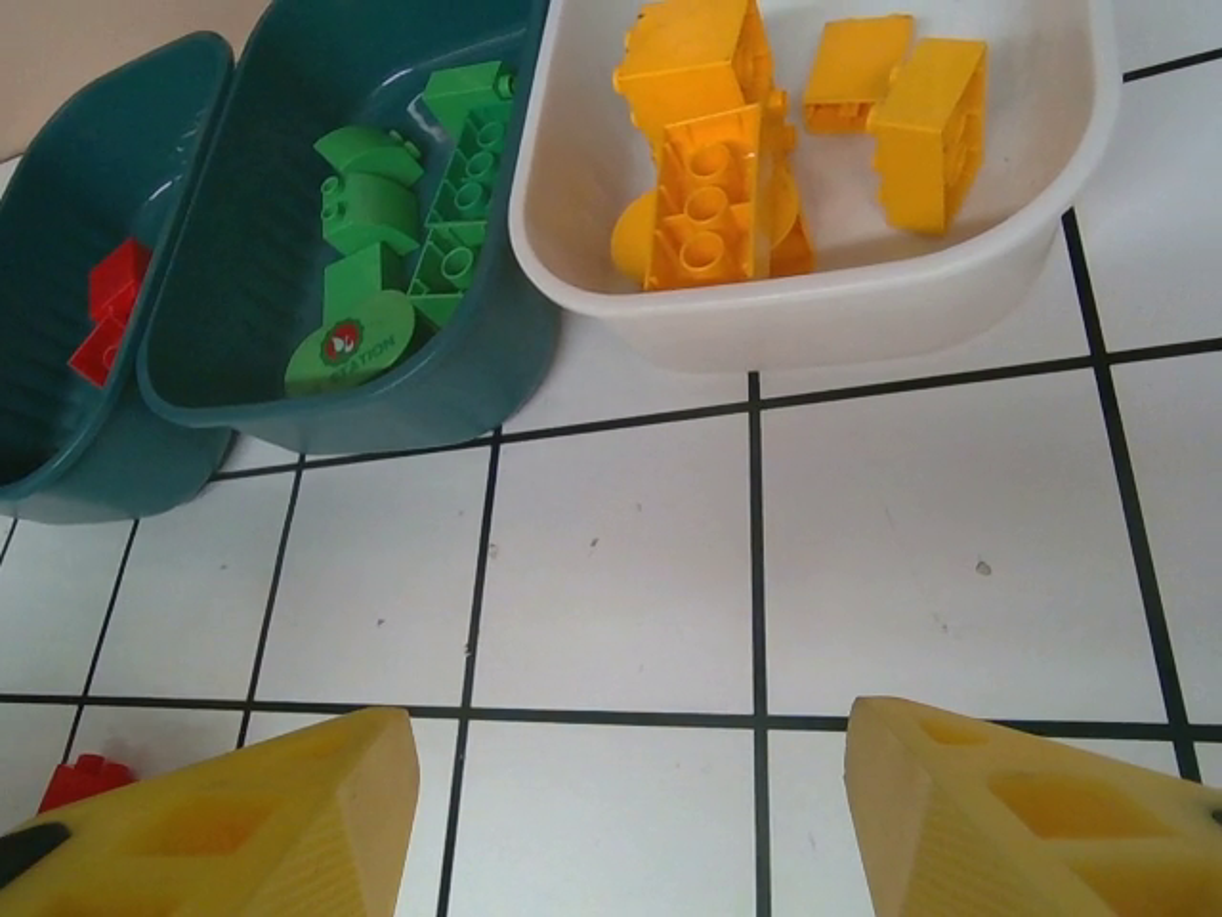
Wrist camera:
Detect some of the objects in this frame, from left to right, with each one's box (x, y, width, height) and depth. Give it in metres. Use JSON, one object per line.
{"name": "teal plastic bin", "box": [0, 34, 231, 489], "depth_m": 0.429}
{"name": "red toy block", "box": [38, 755, 99, 59], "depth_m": 0.290}
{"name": "red toy block", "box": [69, 317, 57, 71], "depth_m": 0.363}
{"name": "red toy block", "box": [90, 239, 61, 84], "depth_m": 0.377}
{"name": "teal plastic bin", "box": [139, 0, 419, 455], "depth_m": 0.331}
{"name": "green toy block", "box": [284, 290, 148, 107], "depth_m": 0.289}
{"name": "green toy block", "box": [315, 126, 109, 61], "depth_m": 0.342}
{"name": "green toy block", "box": [321, 174, 99, 82], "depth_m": 0.329}
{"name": "green toy block", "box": [323, 243, 84, 80], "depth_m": 0.326}
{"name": "green toy block", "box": [409, 222, 78, 107], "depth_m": 0.273}
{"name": "green toy block", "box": [422, 61, 92, 78], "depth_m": 0.325}
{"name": "green toy block", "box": [426, 103, 86, 124], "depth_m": 0.310}
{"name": "white plastic bin", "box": [510, 0, 611, 371], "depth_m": 0.185}
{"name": "yellow toy block", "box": [611, 159, 204, 126], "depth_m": 0.248}
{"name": "yellow toy block", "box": [613, 0, 160, 147], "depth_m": 0.228}
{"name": "yellow toy block", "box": [643, 105, 128, 185], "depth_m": 0.216}
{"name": "yellow toy block", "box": [802, 15, 111, 119], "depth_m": 0.264}
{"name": "yellow toy block", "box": [869, 38, 118, 197], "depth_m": 0.205}

